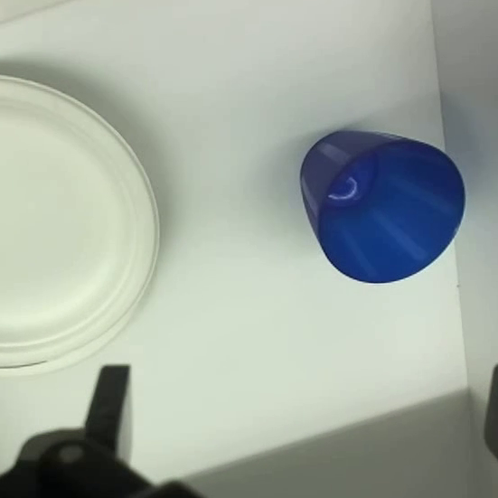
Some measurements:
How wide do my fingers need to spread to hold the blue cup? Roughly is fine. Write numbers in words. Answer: three inches
